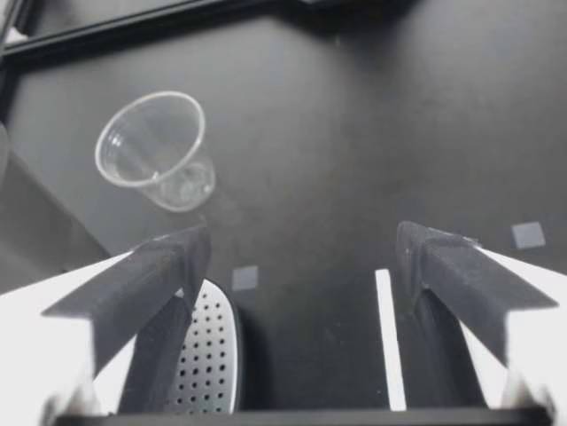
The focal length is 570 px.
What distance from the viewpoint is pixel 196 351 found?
381 millimetres

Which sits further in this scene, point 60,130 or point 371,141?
point 60,130

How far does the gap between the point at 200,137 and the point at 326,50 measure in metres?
0.181

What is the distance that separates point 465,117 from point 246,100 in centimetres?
20.1

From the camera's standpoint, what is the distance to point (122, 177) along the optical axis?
44.6 cm

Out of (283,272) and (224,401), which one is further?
(283,272)

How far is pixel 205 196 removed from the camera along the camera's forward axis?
1.593 feet

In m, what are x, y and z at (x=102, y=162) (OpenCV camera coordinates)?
(-0.154, -0.036, 0.439)

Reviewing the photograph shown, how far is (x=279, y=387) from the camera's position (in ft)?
1.270

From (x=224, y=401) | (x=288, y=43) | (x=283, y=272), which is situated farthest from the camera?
(x=288, y=43)

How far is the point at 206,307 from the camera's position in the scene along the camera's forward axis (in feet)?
1.311

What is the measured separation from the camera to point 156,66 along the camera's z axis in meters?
0.593

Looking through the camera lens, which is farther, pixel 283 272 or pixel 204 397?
pixel 283 272

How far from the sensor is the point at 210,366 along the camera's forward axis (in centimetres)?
37.4

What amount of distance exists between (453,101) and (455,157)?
0.057 m

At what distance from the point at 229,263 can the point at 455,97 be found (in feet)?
0.765

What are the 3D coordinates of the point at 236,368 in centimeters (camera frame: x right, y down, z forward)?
(-4.3, 10.4, 36.9)

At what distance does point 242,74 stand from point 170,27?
12.7 centimetres

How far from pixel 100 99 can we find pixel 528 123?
0.416m

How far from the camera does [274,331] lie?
409 millimetres

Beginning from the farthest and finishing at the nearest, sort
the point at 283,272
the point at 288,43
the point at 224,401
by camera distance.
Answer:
the point at 288,43 → the point at 283,272 → the point at 224,401

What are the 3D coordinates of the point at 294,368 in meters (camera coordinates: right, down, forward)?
(-0.005, 0.110, 0.391)

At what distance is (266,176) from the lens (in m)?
0.484
